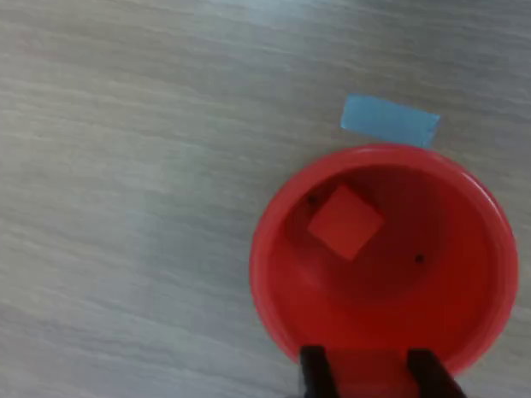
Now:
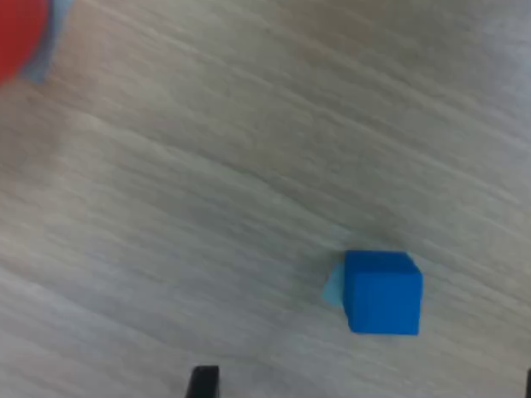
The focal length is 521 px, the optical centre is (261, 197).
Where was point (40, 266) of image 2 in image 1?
out of view
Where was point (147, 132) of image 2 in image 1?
[530, 304]
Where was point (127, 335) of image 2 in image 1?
out of view
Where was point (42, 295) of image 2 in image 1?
out of view
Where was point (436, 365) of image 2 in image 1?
out of view
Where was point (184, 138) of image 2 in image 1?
out of view
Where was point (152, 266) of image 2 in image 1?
out of view
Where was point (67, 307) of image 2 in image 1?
out of view
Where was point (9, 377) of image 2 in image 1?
out of view
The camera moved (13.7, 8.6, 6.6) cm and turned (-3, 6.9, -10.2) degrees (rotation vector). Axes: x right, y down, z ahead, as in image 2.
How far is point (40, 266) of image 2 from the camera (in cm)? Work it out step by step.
Same point in image 1: out of view, so can't triangulate
Estimated depth ~ 22.8 cm
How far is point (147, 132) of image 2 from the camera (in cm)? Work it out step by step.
Same point in image 1: (530, 304)
Lens distortion: small
Corrected for the turn = (530, 304) rotated by (3, -6.9, 10.2) degrees = (434, 309)
Disparity in x = 434 - 147 = 287 px
Pixels from centre = 434 - 261 = 173 px
Depth = (focal length * move right - pixels from centre * move ahead) / disparity = (521 * 13.7 - 173 * 6.6) / 287 = (7137.7 - 1141.8) / 287 = 5995.9 / 287 = 20.9 cm
